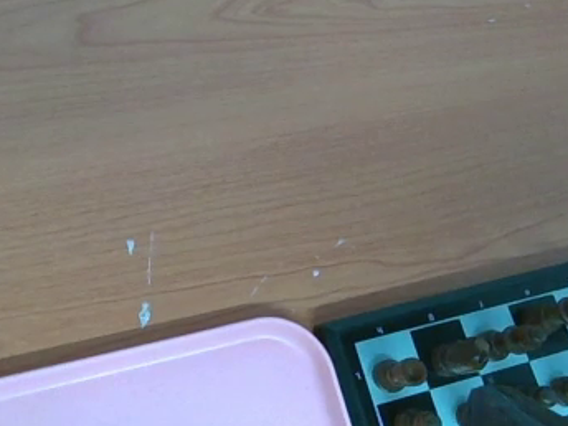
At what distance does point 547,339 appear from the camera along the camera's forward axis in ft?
1.275

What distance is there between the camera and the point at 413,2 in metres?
0.467

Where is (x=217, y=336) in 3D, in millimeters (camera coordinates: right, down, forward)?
(-36, 64, 340)

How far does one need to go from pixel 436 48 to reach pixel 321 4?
0.085 m

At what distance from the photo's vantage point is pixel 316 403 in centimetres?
35.0

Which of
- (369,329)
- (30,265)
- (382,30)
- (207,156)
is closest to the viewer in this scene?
(30,265)

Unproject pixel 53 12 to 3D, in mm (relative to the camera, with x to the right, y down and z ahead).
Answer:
(-143, -125, 383)

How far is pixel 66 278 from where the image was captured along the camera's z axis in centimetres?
33.5

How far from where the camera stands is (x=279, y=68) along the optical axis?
41.7 cm

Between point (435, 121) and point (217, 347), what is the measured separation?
209mm

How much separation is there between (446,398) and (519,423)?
0.937 ft

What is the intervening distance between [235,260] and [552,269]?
0.188m

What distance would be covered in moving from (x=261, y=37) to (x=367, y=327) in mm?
195

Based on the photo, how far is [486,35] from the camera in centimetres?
47.6

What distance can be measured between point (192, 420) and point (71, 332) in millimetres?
77

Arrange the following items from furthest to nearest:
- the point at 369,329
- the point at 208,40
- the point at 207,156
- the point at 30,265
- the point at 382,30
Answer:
the point at 382,30 → the point at 208,40 → the point at 207,156 → the point at 369,329 → the point at 30,265

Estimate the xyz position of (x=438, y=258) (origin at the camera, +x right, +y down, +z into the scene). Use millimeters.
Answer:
(91, 27, 405)

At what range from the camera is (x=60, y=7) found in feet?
1.265

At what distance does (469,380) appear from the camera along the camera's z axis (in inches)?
14.43

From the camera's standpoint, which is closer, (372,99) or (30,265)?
(30,265)

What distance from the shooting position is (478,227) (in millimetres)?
420

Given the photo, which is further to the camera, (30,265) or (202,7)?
(202,7)
